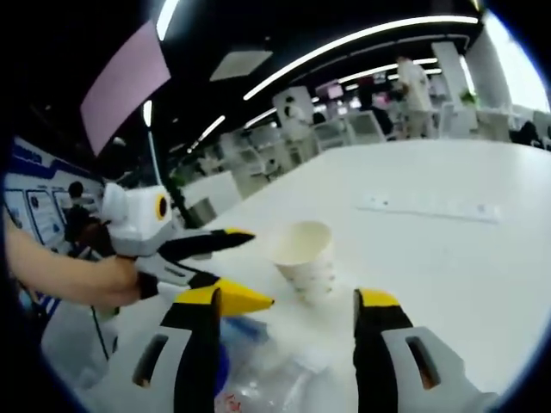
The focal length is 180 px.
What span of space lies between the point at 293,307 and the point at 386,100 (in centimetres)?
324.1

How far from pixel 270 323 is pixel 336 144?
3016 mm

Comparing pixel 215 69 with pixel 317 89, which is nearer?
pixel 215 69

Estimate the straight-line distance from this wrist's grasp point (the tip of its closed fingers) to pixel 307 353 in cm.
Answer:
8.8

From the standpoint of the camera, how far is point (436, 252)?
6.78 inches

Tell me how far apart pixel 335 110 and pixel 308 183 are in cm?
320.9

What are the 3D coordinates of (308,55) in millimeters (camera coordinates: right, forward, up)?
(534, 2969, 3466)

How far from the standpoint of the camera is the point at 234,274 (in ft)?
0.978

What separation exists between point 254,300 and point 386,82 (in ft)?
11.024

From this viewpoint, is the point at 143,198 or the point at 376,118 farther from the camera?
the point at 376,118

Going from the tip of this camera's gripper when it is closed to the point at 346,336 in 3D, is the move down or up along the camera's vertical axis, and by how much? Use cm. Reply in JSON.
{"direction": "down", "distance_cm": 7.0}

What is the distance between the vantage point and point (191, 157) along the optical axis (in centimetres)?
456.3

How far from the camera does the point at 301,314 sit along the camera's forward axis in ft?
0.612

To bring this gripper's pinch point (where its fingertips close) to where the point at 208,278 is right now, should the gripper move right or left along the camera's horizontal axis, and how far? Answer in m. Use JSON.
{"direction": "left", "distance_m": 0.077}

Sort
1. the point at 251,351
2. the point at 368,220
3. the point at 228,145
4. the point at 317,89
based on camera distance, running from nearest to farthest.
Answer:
the point at 251,351 < the point at 368,220 < the point at 317,89 < the point at 228,145

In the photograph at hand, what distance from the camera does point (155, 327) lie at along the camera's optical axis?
21.3cm

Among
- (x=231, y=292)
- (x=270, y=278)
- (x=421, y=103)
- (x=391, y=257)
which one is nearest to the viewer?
(x=231, y=292)

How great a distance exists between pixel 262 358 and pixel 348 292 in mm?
124

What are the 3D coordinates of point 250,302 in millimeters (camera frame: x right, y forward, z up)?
(-26, 127, -71)

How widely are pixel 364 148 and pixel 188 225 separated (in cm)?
87.9

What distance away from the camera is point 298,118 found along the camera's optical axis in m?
3.048

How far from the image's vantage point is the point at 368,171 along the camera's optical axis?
1.634 ft

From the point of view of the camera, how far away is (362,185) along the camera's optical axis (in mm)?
431

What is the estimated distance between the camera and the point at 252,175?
332.4cm

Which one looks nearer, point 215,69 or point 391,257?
point 391,257

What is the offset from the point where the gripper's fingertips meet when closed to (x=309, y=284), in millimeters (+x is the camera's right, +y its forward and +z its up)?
(13, 39, -17)

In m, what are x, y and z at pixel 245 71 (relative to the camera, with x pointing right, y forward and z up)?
(-0.762, 2.760, 2.710)
